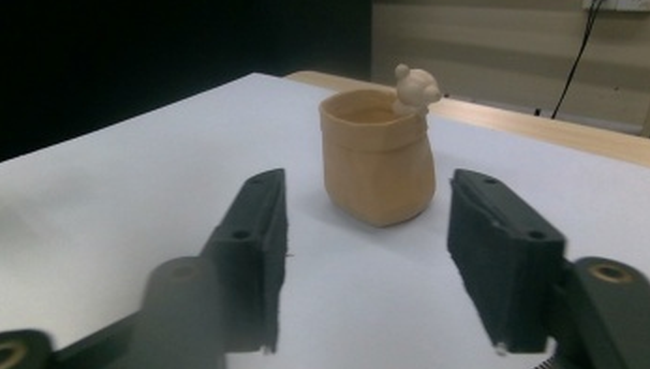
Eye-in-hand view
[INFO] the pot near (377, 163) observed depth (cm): 26.6
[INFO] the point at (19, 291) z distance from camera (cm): 27.5
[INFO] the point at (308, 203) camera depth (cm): 32.6
